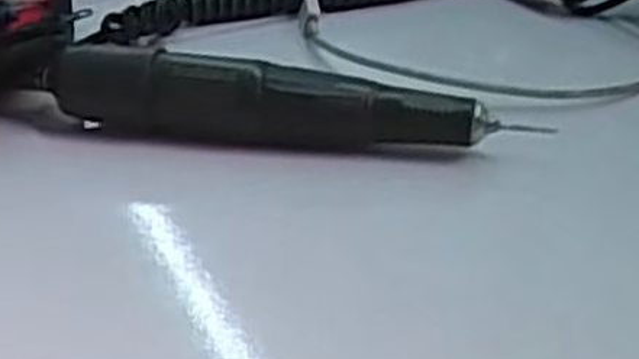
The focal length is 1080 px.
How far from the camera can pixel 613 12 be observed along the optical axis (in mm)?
463

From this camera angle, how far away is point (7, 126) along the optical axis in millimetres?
379

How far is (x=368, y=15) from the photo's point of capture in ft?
1.553

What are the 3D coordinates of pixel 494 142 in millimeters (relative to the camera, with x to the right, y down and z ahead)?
(56, -12, 350)

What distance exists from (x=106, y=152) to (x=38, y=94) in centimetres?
3.9

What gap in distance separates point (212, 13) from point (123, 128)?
0.105 meters

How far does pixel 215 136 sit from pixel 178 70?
0.084ft

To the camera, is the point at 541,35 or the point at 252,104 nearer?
the point at 252,104

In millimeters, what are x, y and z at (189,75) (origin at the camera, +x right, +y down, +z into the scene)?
(-44, -35, 358)

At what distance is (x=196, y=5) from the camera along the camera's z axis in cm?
45.7

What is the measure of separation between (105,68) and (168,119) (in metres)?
0.029

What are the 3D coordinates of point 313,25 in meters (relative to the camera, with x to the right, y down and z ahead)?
(-0.002, -0.062, 0.436)

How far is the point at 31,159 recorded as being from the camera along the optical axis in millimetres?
372

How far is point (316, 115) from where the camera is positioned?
0.351m

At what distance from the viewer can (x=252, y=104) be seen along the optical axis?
0.357 m

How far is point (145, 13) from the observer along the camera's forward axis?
1.447 feet

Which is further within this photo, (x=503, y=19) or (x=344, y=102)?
(x=503, y=19)

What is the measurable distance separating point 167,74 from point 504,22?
0.179 meters

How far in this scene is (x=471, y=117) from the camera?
0.344m

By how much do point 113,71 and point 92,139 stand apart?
1.00 inches

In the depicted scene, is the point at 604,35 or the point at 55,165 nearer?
the point at 55,165
